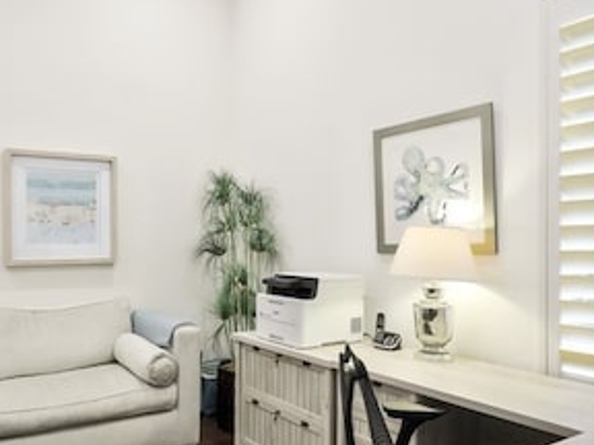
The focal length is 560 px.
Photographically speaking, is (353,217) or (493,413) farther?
(353,217)

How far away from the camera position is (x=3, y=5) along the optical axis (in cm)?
338

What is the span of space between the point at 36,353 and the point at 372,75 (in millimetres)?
2478

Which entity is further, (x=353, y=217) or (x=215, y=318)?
(x=215, y=318)

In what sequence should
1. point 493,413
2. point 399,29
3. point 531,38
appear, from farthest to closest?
point 399,29, point 531,38, point 493,413

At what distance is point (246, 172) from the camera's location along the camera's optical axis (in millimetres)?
4235

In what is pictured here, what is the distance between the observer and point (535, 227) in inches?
98.6

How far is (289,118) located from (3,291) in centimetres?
219

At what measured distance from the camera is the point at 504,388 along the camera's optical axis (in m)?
2.21

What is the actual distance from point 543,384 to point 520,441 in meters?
0.35

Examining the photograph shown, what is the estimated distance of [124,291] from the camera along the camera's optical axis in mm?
3802

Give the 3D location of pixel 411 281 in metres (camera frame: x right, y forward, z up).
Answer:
(0.56, 3.02, -0.31)

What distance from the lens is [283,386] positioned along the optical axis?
112 inches

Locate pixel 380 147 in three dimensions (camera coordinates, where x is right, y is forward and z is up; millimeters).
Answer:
(425, 3192, 403)

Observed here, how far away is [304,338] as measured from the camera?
280cm

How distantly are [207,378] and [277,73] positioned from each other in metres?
2.20

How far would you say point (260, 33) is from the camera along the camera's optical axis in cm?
414

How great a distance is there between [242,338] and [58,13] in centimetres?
246

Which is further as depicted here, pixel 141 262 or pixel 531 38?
pixel 141 262

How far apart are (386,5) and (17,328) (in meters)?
2.75

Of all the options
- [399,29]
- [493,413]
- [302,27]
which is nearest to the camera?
[493,413]

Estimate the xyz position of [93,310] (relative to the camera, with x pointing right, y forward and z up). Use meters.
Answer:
(-1.29, 3.37, -0.55)

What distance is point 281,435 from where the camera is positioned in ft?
9.33
